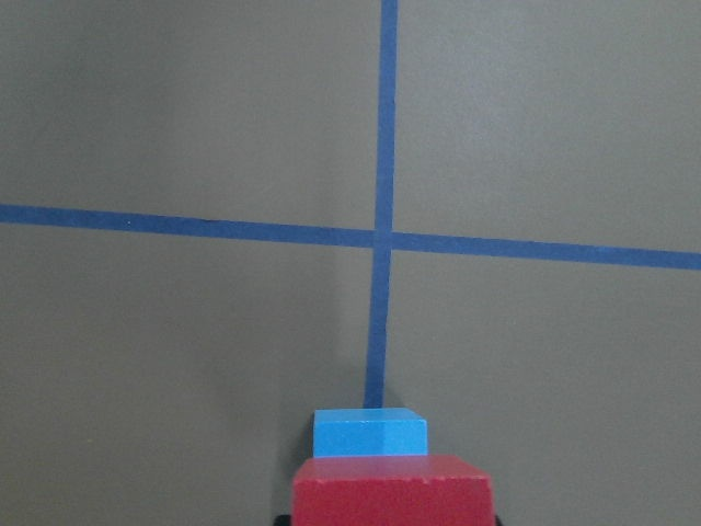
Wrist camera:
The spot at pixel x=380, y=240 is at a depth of 26 centimeters.
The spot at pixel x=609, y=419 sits 25 centimeters from the camera.
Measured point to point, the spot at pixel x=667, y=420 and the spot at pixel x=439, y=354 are 12 centimeters apart.
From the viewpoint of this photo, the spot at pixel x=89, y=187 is 26 centimeters away.
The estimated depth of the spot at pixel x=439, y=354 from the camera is 26 centimeters.
